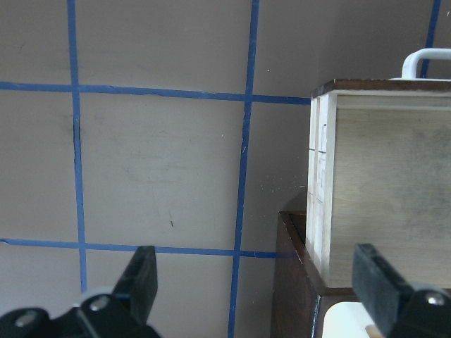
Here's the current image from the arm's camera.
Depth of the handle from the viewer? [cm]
31
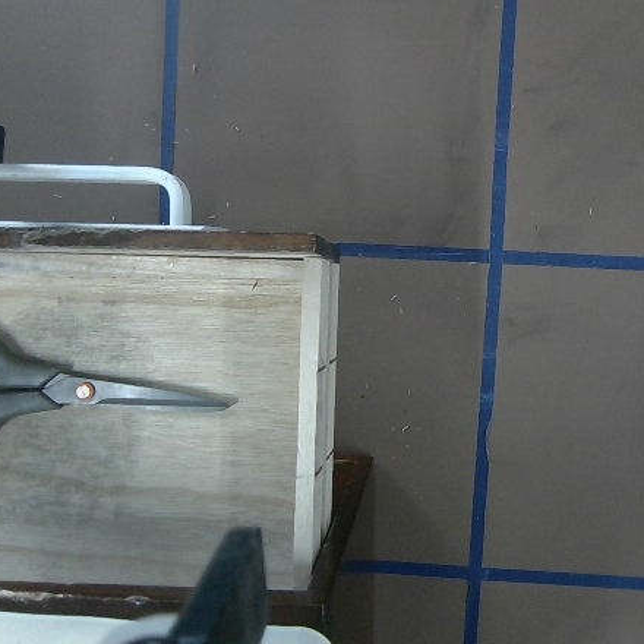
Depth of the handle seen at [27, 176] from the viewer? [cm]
37
